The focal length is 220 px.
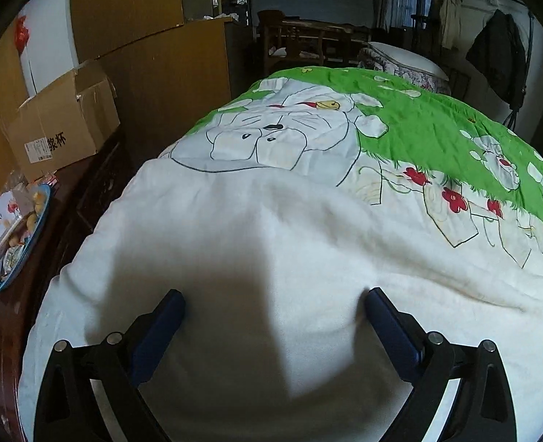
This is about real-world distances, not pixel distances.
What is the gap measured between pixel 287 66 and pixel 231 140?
1.561 m

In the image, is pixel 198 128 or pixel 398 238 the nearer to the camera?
pixel 398 238

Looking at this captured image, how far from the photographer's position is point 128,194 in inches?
6.37

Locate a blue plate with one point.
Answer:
[39,214]

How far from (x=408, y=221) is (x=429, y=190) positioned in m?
0.052

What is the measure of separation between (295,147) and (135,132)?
729mm

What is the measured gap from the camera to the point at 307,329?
0.094 metres

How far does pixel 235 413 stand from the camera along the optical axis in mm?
69

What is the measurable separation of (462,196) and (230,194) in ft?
0.645

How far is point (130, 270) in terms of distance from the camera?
114mm

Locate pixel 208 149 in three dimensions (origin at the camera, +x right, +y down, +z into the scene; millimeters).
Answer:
(-55, -62, 182)

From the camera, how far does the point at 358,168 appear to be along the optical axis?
0.162 meters

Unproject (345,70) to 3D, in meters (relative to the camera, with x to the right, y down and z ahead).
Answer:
(0.179, -0.374, 0.439)

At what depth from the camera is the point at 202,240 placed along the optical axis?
125 mm

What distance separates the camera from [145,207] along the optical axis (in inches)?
5.74

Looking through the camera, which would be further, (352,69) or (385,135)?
(352,69)

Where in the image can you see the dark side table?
(9, 319)

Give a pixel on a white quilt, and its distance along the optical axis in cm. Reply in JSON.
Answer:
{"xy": [275, 235], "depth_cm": 12.4}

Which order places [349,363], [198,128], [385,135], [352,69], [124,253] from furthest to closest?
[352,69], [198,128], [385,135], [124,253], [349,363]

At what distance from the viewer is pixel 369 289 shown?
10.4 cm
